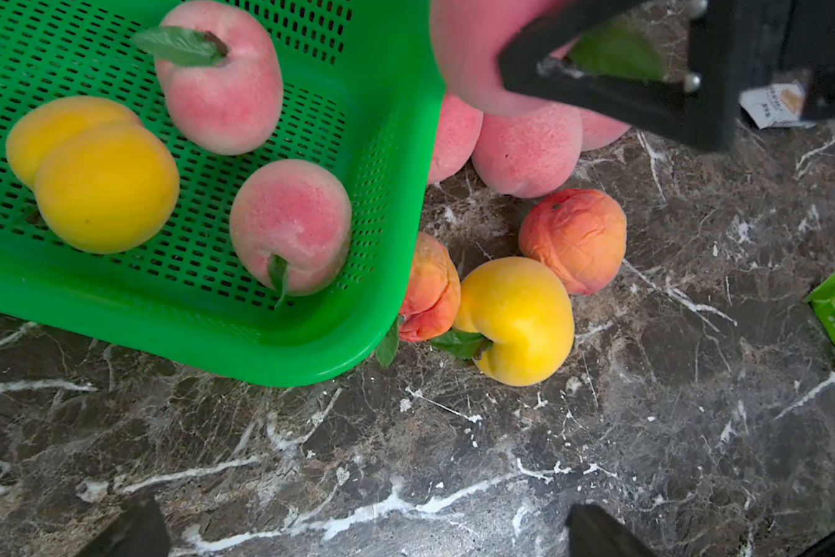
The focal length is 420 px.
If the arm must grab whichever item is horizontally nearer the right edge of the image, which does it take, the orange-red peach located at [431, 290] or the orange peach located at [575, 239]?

the orange peach

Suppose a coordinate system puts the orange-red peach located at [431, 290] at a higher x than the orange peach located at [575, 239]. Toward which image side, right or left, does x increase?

left

